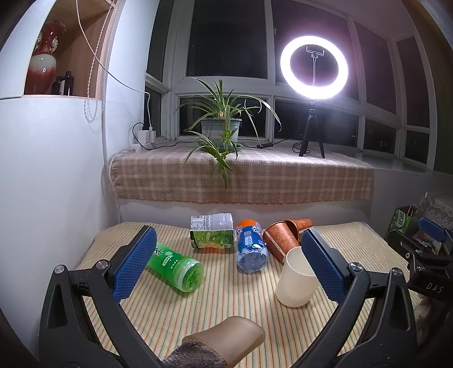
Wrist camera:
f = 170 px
How far is the striped tablecloth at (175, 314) from me, looking through this camera? Use a full sentence. Measured from the camera, the striped tablecloth is 21.4 centimetres away.
What gripper opening do I need for the blue bottle? Use a full sentence. To grasp the blue bottle, the gripper must open about 5.9 centimetres.
If you measured straight from the cream plastic cup at (296, 279) to the striped tablecloth with a ruler, what would you get? Use a full sentence. The actual distance between the cream plastic cup and the striped tablecloth is close to 20.1 centimetres.
Depth reading at the cream plastic cup? Use a full sentence. The estimated depth of the cream plastic cup from the camera is 21.1 centimetres.
